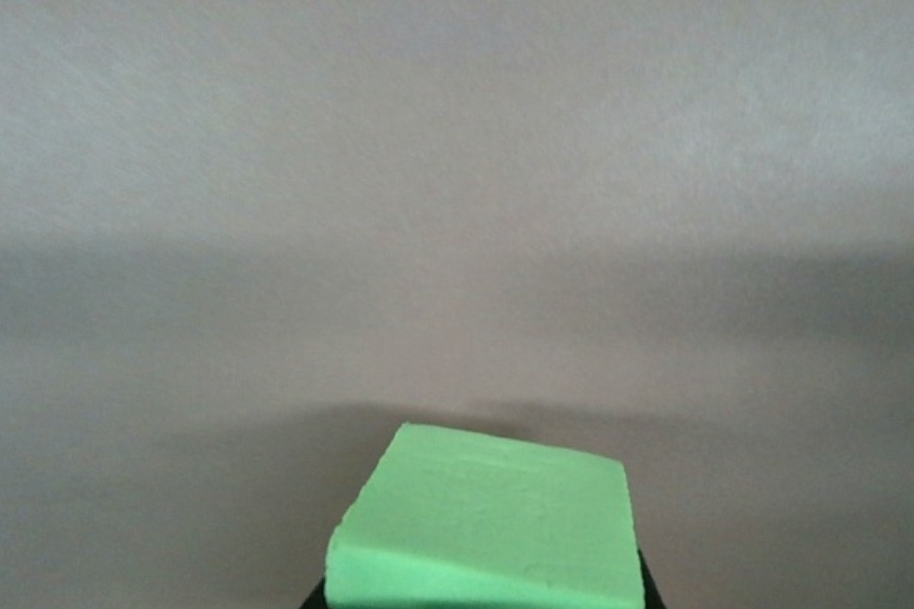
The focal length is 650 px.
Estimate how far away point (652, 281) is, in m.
0.22
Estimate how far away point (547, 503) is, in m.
0.14
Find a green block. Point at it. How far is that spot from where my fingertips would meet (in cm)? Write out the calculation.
Where the fingertips would meet: pixel (493, 597), depth ≈ 16.4 cm
Green block: pixel (486, 586), depth ≈ 11.3 cm
Ahead = object depth − fingertip depth = 11.3 − 16.4 = -5.1 cm
Right of the fingertips ≈ 0.2 cm
Down from the fingertips ≈ -2.1 cm
Total distance = √(ahead² + right² + down²) = √((-5.1)² + 0.2² + (-2.1)²) = 5.5 cm
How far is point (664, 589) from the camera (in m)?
0.23
